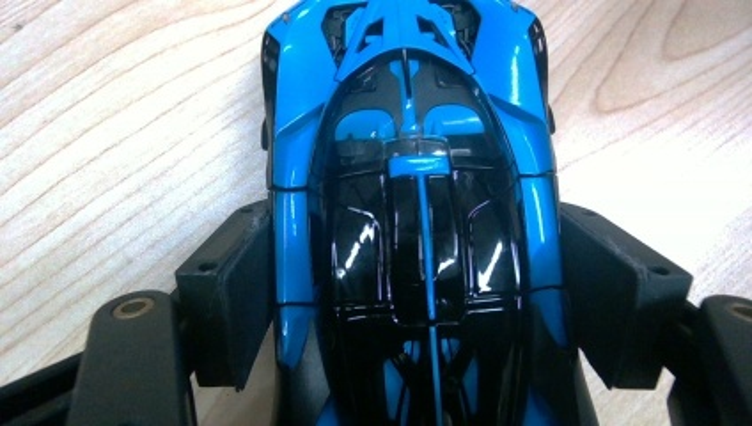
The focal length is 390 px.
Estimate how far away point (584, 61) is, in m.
0.12
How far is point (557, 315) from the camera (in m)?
0.07
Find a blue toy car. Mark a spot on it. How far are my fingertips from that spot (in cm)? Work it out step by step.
Where the fingertips would meet: at (408, 238), depth: about 11.4 cm
Blue toy car: at (408, 125), depth: about 7.5 cm
Forward = object depth - fingertip depth = 7.5 - 11.4 = -3.9 cm
Right of the fingertips: about -0.3 cm
Down from the fingertips: about -2.5 cm
Total distance = sqrt(forward^2 + right^2 + down^2) = sqrt((-3.9)^2 + (-0.3)^2 + (-2.5)^2) = 4.6 cm
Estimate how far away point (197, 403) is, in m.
0.10
